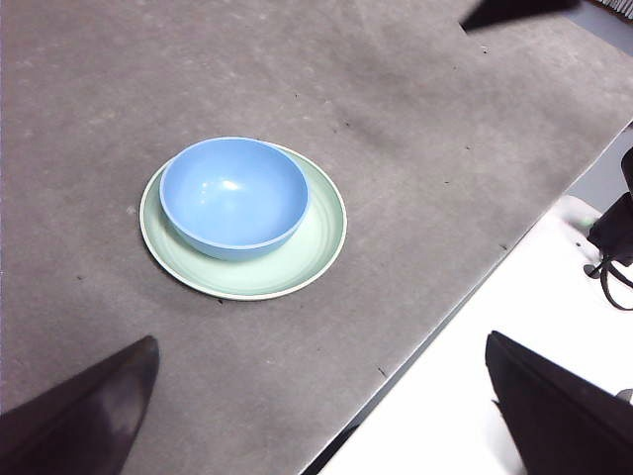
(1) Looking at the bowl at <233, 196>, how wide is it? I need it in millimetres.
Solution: 139mm
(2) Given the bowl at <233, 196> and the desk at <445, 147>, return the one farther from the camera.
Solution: The desk
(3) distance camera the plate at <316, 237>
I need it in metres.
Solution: 0.460m
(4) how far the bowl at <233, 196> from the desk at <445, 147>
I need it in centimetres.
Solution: 29.5cm
